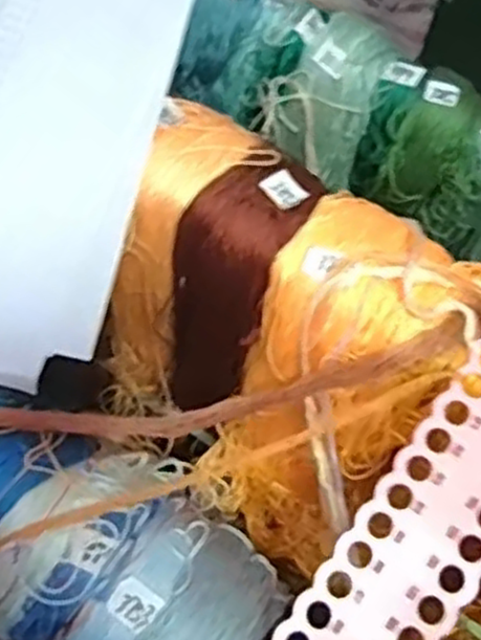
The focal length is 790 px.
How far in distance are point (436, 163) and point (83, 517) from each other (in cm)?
34.6

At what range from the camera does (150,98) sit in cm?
41.2

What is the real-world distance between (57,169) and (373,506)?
0.236 m

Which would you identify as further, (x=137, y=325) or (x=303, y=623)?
(x=137, y=325)

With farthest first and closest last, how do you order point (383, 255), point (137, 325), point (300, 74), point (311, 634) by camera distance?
point (300, 74) > point (137, 325) > point (383, 255) > point (311, 634)

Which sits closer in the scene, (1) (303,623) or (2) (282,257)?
(1) (303,623)

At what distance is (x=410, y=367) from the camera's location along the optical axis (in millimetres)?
386

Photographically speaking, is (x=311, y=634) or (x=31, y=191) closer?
(x=311, y=634)

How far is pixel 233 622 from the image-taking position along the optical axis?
0.370 metres

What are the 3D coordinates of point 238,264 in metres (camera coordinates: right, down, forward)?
(-0.001, -0.029, 0.408)

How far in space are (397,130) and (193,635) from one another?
14.40 inches

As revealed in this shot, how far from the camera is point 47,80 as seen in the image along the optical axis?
16.90 inches

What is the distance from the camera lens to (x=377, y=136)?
0.574 metres

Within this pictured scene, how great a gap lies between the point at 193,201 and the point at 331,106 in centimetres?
21.0

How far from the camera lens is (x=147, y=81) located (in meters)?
0.416

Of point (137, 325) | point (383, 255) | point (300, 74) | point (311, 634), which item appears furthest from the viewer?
point (300, 74)

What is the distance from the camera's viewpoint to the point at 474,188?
0.556 meters

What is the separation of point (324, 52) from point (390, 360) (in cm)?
28.1

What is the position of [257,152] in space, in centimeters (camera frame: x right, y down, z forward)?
(0.9, -9.1, 42.4)

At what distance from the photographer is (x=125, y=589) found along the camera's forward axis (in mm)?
375

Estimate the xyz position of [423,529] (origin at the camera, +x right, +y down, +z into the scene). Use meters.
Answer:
(0.082, 0.093, 0.360)

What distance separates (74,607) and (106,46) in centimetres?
29.0

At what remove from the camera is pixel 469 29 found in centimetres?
106.9
